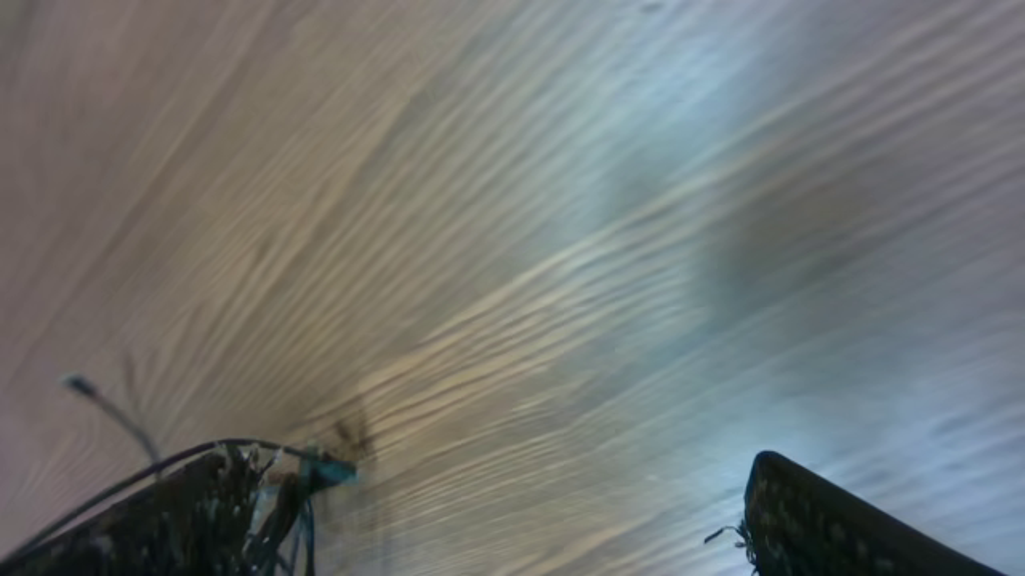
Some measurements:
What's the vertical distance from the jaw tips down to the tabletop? 199mm
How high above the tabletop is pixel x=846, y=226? 0mm
